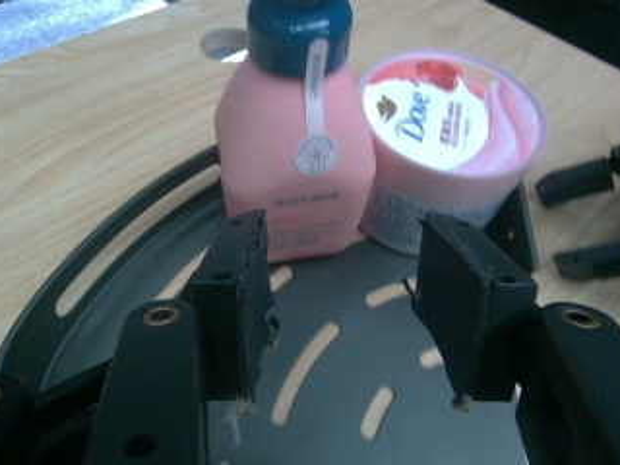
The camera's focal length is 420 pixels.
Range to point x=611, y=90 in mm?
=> 353 mm
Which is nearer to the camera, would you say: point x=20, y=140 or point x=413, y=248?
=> Point x=413, y=248
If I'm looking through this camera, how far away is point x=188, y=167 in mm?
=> 225 mm
